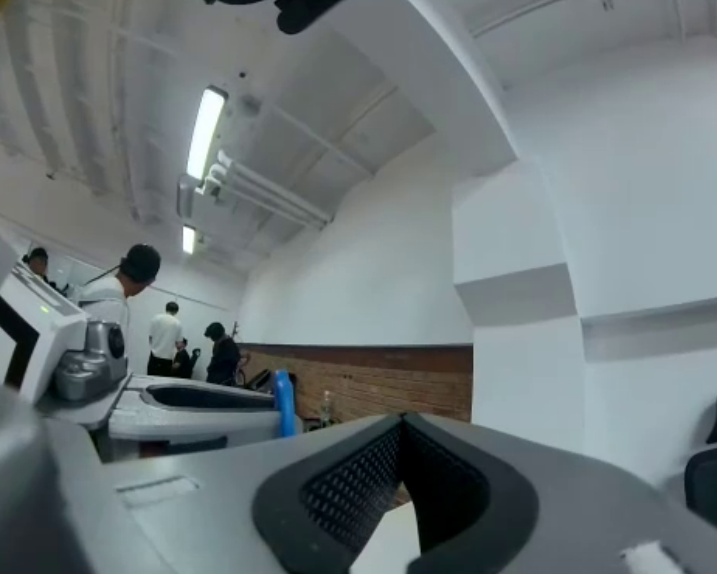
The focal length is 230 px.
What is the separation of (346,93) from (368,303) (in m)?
1.625

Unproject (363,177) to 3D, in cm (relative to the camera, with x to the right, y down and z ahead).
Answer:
(2.7, -113.5, 233.9)

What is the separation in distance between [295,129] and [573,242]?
2353 mm

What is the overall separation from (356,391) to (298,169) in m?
2.294

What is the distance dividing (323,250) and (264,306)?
1.738 m

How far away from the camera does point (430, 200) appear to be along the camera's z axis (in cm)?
141.8

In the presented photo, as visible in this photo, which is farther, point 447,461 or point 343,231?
point 343,231

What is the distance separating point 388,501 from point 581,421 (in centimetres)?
80.3

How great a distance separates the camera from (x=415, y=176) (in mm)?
1652

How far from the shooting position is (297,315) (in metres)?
2.485

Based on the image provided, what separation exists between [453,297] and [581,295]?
1.848ft

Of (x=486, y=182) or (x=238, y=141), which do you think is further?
(x=238, y=141)

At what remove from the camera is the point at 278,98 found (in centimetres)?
168.0

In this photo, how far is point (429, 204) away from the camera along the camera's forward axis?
4.642 feet

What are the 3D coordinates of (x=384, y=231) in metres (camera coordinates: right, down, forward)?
(0.182, -0.410, 1.711)

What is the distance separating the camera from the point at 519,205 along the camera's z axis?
0.691 m

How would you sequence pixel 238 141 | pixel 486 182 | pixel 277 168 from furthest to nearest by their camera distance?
pixel 277 168 > pixel 238 141 > pixel 486 182

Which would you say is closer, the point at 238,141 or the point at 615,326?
the point at 615,326

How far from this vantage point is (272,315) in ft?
10.475

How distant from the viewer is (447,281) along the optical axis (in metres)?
1.108

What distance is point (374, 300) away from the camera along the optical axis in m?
1.529

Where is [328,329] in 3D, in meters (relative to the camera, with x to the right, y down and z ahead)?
(-0.248, 0.340, 1.890)

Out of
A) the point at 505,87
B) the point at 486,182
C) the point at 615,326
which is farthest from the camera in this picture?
the point at 505,87
